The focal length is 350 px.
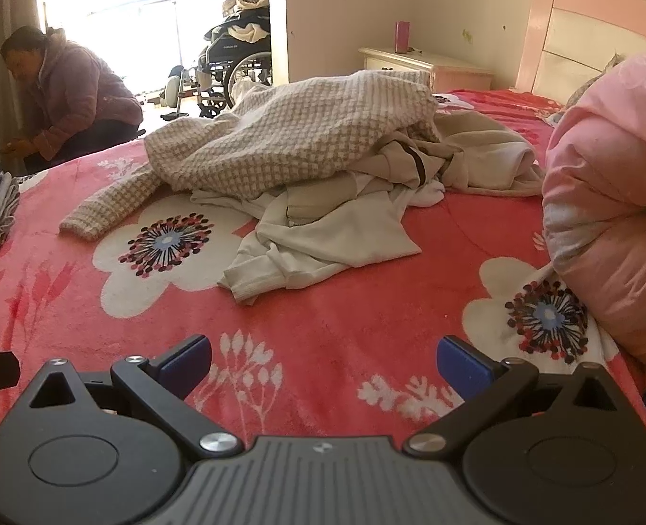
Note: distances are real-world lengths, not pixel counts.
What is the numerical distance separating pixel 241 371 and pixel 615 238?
34.2 centimetres

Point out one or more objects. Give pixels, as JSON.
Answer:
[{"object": "rolled pink quilt", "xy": [624, 191]}, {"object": "beige checked sweater", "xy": [298, 138]}, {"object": "person", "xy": [69, 100]}, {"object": "white garment", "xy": [325, 243]}, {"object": "red floral blanket", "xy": [340, 323]}]

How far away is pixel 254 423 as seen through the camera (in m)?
0.222

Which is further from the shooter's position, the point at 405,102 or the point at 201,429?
the point at 405,102

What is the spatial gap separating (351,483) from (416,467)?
0.011 m

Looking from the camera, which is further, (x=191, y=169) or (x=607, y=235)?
(x=191, y=169)

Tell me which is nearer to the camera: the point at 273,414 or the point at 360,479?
the point at 360,479

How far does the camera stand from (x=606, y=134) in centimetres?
22.1

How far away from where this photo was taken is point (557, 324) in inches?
11.35

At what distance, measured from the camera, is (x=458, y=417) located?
63mm

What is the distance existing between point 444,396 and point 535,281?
0.186 metres

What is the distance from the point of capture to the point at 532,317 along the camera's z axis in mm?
298

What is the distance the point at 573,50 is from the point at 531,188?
0.898m

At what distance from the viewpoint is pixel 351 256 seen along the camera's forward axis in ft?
1.147

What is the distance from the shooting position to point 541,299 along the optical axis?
0.315m

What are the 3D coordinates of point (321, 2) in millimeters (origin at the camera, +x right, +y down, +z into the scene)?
(-8, -1351, 1468)

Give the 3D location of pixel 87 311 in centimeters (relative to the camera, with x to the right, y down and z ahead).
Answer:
(-24.7, 4.9, 30.9)

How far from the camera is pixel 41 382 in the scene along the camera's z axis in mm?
64
